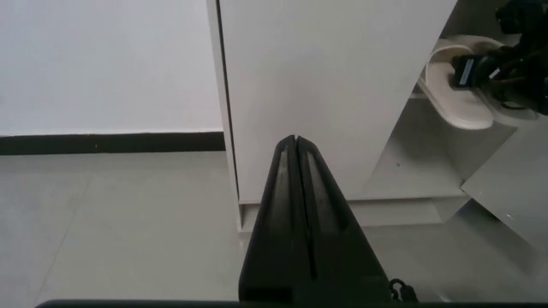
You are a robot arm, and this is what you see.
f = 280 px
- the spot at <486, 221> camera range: 52.2 centimeters
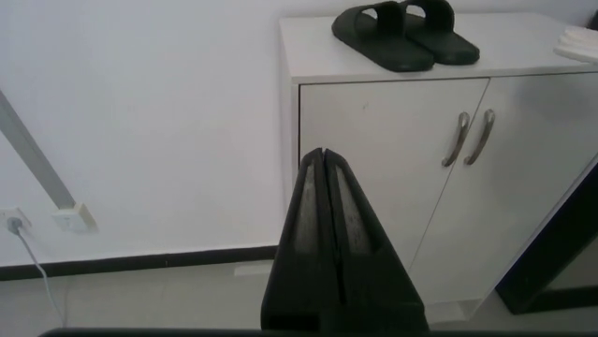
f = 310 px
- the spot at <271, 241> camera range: 72.3 centimeters
